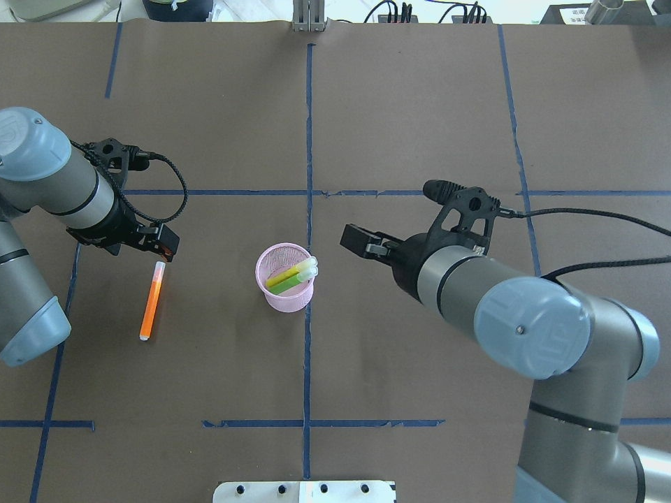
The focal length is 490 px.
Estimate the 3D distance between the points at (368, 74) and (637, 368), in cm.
74.5
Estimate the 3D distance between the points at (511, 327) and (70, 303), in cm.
72.2
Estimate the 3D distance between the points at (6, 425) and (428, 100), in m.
0.925
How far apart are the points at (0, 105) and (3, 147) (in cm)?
61.2
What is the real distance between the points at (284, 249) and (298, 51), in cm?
47.3
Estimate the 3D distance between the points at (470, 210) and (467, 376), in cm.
38.1
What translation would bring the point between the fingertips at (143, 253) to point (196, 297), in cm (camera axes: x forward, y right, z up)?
4.4, 7.4, -7.5
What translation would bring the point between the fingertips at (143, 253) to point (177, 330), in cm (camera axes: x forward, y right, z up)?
2.4, 4.7, -12.7
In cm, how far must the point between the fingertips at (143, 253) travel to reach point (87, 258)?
14.0
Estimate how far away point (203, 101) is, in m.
0.973
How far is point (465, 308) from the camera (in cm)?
41.3
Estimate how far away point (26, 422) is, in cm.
75.4
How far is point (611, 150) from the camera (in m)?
0.933
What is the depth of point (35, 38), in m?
1.023
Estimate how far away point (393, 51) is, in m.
1.021
